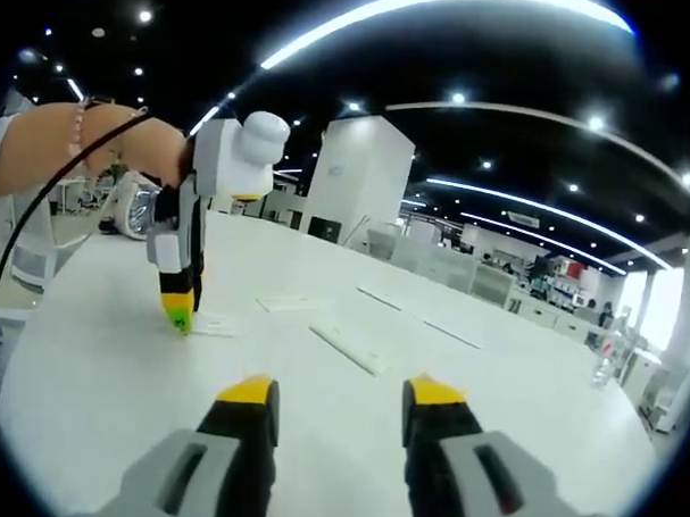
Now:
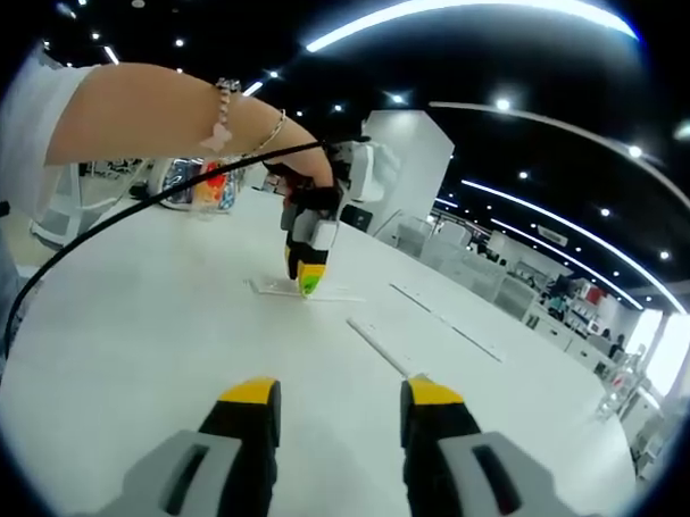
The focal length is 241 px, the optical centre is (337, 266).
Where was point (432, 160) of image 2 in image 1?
[394, 163]
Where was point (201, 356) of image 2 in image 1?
[168, 371]
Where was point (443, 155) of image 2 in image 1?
[405, 156]
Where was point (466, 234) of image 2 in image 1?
[436, 231]
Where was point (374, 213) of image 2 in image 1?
[343, 222]
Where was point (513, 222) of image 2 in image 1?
[483, 212]
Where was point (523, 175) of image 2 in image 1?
[487, 165]
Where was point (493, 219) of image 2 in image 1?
[463, 213]
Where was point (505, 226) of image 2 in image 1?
[475, 218]
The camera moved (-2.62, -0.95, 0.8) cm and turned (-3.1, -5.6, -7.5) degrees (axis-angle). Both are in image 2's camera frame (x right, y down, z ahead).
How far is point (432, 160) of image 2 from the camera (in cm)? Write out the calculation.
In image 1: (394, 163)
Lens distortion: too large to triangulate
Estimated depth ≈ 294.2 cm
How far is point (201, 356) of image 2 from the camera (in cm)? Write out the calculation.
In image 1: (168, 371)
Lens distortion: too large to triangulate
Estimated depth ≈ 14.6 cm
